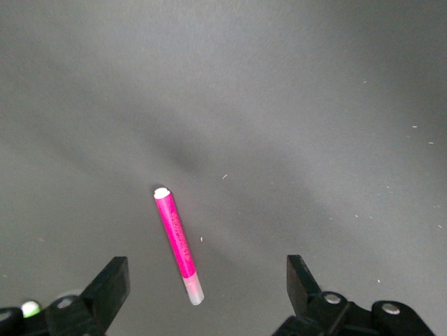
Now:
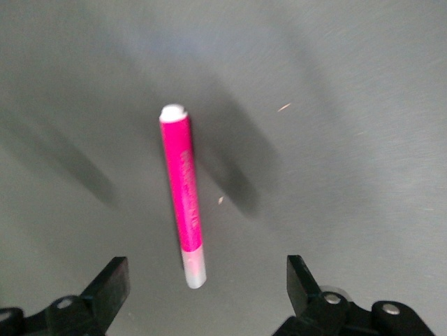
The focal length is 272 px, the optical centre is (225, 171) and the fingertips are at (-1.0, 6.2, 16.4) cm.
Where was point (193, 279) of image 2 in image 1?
[194, 297]
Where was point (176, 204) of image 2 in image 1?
[173, 247]
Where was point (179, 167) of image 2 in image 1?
[170, 223]
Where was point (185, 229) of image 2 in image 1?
[182, 262]
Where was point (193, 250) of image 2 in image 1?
[190, 276]
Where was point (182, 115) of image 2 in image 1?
[167, 193]
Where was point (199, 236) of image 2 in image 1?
[192, 266]
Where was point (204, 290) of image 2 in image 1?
[205, 306]
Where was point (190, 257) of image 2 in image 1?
[189, 282]
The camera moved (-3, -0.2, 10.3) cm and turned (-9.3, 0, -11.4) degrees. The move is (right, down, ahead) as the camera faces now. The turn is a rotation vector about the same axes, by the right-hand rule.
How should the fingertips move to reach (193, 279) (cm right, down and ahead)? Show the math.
Match in image 1: (194, 297)
Lens distortion: small
Corrected for the turn = (194, 297) rotated by (9.3, 0, 11.4) degrees = (177, 239)
Disparity in y = 239 - 279 = -40 px
Pixels from centre = 239 - 171 = 68 px
Depth = (focal length * move down - pixels from centre * move ahead) / disparity = (272 * (-0.2) - 68 * 10.3) / (-40) = (-54.4 - 700.4) / (-40) = -754.8 / (-40) = 18.9 cm
Right of the camera = (x - centre x) * depth / focal length = (193 - 225) * 18.9 / 272 = -2.2 cm
Down from the camera = (y - centre y) * depth / focal length = (279 - 171) * 18.9 / 272 = 7.5 cm
From the fingertips = (right, down, depth) - fingertips = (-2.2, 7.5, 18.9) - (-1.0, 6.2, 16.4) = (-1.2, 1.3, 2.5) cm
Would the fingertips close on that exact spot? no
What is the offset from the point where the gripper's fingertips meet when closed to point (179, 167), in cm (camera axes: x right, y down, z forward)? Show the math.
Match in image 1: (170, 223)
Lens distortion: small
Corrected for the turn = (170, 223) rotated by (9.3, 0, 11.4) degrees = (166, 167)
Disparity in x = 166 - 179 = -13 px
Pixels from centre = 166 - 225 = -59 px
Depth = (focal length * move right - pixels from centre * move ahead) / disparity = (272 * (-3) - (-59) * 10.3) / (-13) = (-816 - (-607.7)) / (-13) = -208.3 / (-13) = 16.0 cm
Right of the camera = (x - centre x) * depth / focal length = (179 - 225) * 16.0 / 272 = -2.7 cm
Down from the camera = (y - centre y) * depth / focal length = (167 - 171) * 16.0 / 272 = -0.2 cm
From the fingertips = (right, down, depth) - fingertips = (-2.7, -0.2, 16.0) - (-1.0, 6.2, 16.4) = (-1.7, -6.4, -0.4) cm
Would the fingertips close on that exact spot? no
